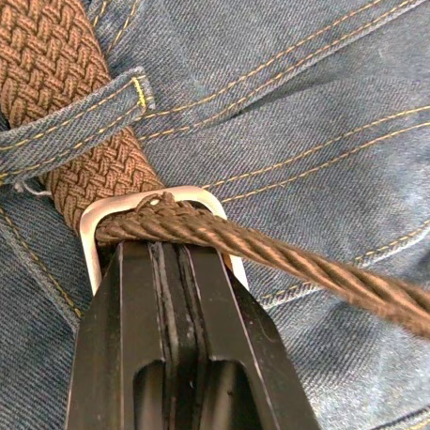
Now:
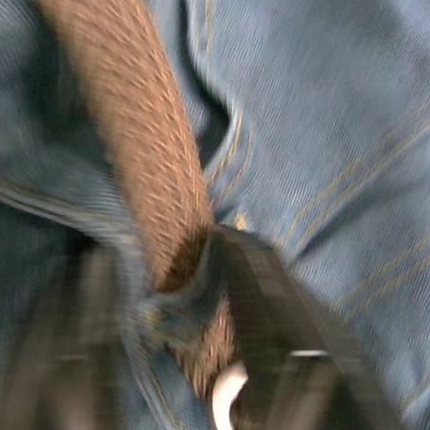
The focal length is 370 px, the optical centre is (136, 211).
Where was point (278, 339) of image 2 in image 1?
on the gripper
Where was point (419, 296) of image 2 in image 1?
[350, 362]
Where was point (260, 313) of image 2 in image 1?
on the gripper
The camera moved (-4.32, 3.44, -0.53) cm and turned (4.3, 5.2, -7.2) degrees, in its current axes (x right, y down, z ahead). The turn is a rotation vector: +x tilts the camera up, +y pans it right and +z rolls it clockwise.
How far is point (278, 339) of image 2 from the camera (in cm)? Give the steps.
Match in image 1: it moves with the camera, so can't triangulate
Estimated depth: about 6.2 cm
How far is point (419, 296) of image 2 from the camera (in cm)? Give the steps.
Match in image 1: (350, 362)
Lens distortion: too large to triangulate
Estimated depth: about 11.8 cm
